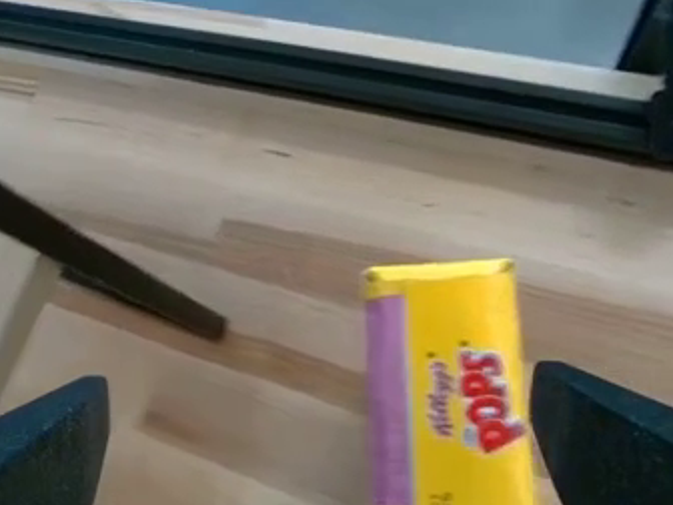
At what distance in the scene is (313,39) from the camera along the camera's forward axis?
345mm

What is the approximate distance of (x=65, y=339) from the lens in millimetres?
327

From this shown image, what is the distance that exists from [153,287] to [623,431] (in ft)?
0.596

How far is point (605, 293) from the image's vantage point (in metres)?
0.294

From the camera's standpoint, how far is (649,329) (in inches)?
11.31

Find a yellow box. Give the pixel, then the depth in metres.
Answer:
[449,427], 0.164 metres

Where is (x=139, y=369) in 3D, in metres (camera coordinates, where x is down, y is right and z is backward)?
(0.059, -0.100, -0.315)

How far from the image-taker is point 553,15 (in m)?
1.202

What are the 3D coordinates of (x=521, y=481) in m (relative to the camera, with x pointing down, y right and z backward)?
(0.056, 0.045, -0.162)

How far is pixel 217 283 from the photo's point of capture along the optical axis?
12.70 inches

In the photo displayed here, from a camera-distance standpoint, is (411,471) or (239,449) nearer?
(411,471)

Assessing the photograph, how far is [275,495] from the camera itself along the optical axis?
28.7 cm

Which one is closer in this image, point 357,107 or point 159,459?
point 159,459

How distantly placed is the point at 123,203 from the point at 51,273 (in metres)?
0.176

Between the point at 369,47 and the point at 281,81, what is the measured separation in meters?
0.048

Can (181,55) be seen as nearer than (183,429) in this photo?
No

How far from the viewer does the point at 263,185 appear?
33.5 cm

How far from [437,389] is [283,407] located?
146mm
